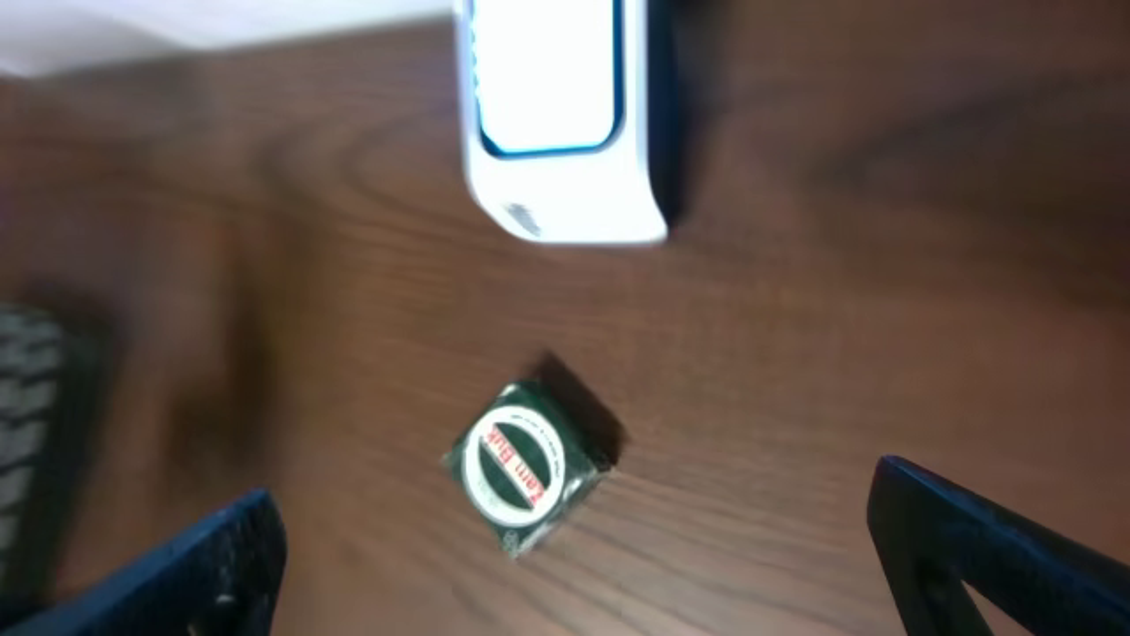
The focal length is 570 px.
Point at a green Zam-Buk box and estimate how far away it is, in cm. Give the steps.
Location: (523, 465)
Edges: (478, 507), (568, 417)
Span in pixels = √((568 - 478)² + (507 - 417)²) = 127 px
Real span ≈ 6.4 cm
Depth = focal length × real span / span in pixels = 570 × 6.4 / 127 = 28.7 cm
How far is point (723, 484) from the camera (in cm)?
25.7
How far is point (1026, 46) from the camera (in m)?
0.23
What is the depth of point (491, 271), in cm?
32.8
